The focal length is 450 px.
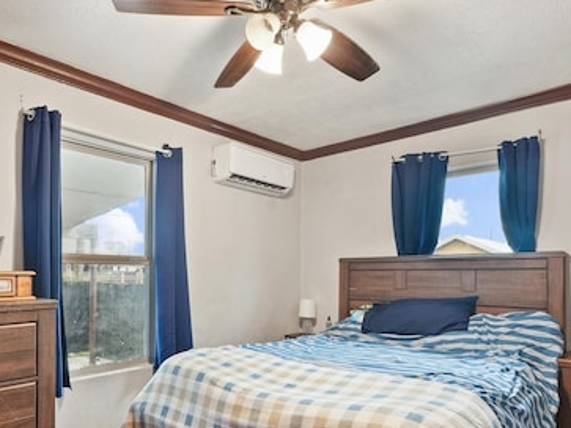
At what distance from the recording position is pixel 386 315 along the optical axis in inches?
132

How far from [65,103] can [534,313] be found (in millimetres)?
3196

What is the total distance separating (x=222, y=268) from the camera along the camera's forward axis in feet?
11.9

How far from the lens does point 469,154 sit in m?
3.67

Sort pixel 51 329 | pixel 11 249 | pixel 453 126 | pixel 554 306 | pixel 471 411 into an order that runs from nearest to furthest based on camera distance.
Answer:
pixel 471 411 < pixel 51 329 < pixel 11 249 < pixel 554 306 < pixel 453 126

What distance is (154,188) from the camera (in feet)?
10.4

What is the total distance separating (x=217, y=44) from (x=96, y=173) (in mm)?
1164

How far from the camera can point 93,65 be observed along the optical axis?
2648 millimetres

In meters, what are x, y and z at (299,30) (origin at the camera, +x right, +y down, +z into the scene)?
(0.04, -0.72, 1.92)

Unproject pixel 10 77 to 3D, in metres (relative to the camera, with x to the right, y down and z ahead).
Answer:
(-1.52, -0.75, 2.42)

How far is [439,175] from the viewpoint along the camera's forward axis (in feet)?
12.1

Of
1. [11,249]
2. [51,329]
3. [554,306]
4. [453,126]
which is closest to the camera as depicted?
[51,329]

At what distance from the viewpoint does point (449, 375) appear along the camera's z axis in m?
2.08

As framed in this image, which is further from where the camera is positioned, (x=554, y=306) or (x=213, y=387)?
(x=554, y=306)

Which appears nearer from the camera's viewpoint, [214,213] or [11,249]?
[11,249]

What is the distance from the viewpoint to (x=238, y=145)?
3.65m

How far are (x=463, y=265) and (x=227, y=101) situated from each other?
2.07 m

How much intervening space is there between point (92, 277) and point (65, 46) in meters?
1.37

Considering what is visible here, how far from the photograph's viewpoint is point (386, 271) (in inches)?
150

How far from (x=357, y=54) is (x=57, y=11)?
1.41 m

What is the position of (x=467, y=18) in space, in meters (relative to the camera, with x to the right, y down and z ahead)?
(0.85, -0.92, 2.38)

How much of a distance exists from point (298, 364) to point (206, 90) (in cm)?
188
